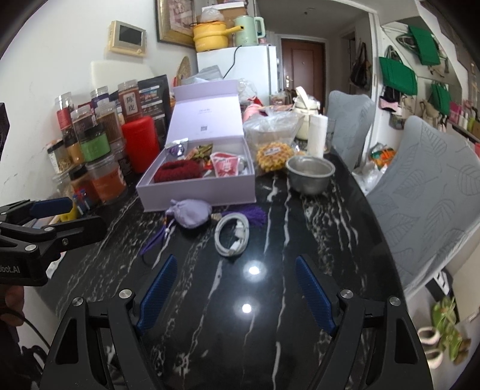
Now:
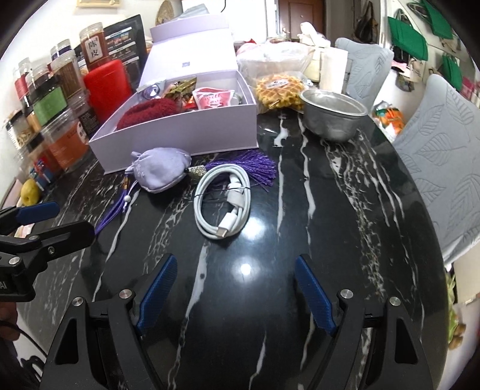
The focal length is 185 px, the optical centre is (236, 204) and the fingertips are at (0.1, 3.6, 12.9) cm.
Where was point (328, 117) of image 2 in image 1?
[304, 179]
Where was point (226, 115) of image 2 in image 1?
[234, 181]
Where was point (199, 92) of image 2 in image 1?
[215, 156]
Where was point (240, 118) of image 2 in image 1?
[244, 183]
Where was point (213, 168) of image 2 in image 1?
[226, 215]
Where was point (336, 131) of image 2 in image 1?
[310, 188]
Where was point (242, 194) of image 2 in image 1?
[244, 231]
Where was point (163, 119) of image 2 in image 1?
[192, 181]
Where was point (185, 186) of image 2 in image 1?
[208, 225]
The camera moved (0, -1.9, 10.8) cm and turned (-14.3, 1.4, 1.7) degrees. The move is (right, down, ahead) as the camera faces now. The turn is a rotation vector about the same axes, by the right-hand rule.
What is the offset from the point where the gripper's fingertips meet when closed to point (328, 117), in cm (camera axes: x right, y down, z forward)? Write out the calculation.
Match in image 1: (304, 179)
Lens distortion: too large to triangulate
Depth by eye ~ 18.4 cm
Right of the camera ~ 11.0 cm
Down from the camera ~ -10.5 cm
Offset = (right, down, depth) - fingertips = (11.0, -10.5, 18.4) - (0.1, 3.6, 12.9) = (10.9, -14.1, 5.5) cm
Between the fingers? no
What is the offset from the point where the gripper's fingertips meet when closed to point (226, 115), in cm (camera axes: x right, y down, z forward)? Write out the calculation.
Match in image 1: (234, 181)
Lens distortion: too large to triangulate
Depth by eye ~ 18.1 cm
Right of the camera ~ -1.1 cm
Down from the camera ~ -9.6 cm
Offset = (right, down, depth) - fingertips = (-1.1, -9.6, 18.1) - (0.1, 3.6, 12.9) = (-1.2, -13.2, 5.2) cm
Between the fingers? no
